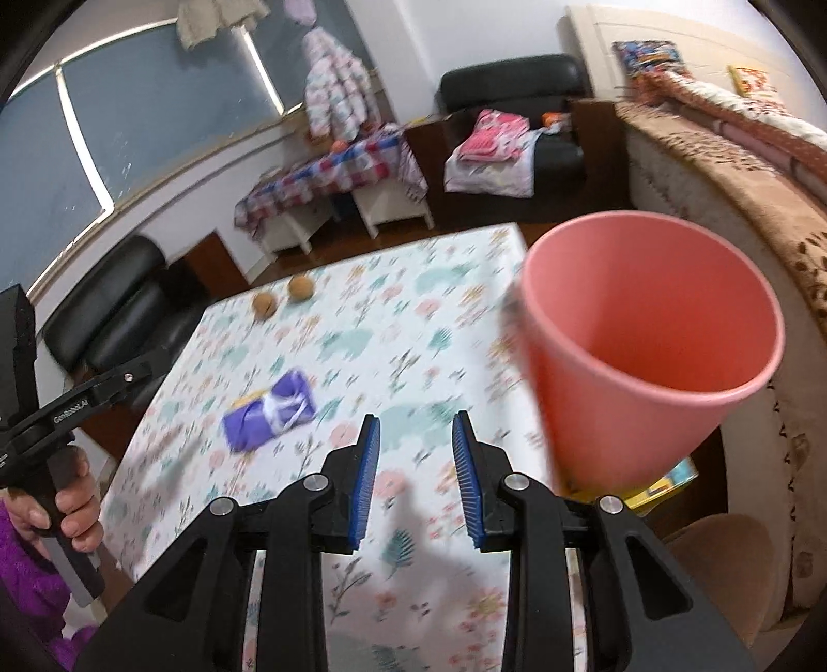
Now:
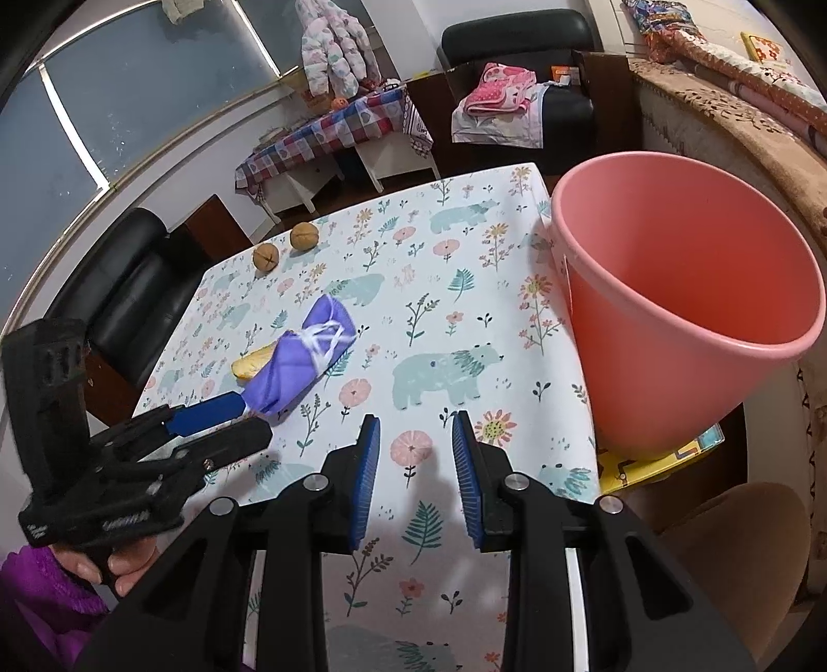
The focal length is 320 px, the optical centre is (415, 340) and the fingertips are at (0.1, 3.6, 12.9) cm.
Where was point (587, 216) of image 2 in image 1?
[556, 280]
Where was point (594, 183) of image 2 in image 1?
[564, 247]
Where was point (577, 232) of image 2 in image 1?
[544, 296]
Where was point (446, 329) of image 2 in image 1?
[423, 383]
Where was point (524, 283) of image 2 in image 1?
[494, 343]
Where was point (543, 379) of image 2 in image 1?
[504, 428]
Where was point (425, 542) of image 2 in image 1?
[399, 562]
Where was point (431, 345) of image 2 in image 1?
[410, 397]
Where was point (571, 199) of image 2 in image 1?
[540, 265]
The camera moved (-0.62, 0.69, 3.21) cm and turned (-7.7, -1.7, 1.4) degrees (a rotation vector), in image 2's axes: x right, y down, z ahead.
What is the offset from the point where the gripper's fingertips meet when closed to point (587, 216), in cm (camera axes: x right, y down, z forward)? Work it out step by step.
In image 1: (556, 280)
Lens distortion: too large to triangulate
Depth by eye ≈ 21.4 cm
Right of the camera ≈ 13.8 cm
Down from the camera ≈ -9.9 cm
Offset = (right, down, depth) - fingertips = (13.8, -9.9, 21.4) - (0.1, 3.6, 12.9) = (13.7, -13.5, 8.5) cm
Between the fingers? no
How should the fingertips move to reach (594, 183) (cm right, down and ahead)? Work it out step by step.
In image 1: (564, 247)
Lens distortion: too large to triangulate
Depth by eye ≈ 20.9 cm
Right of the camera ≈ 14.7 cm
Down from the camera ≈ -13.0 cm
Offset = (right, down, depth) - fingertips = (14.7, -13.0, 20.9) - (0.1, 3.6, 12.9) = (14.6, -16.6, 8.0) cm
Between the fingers? no
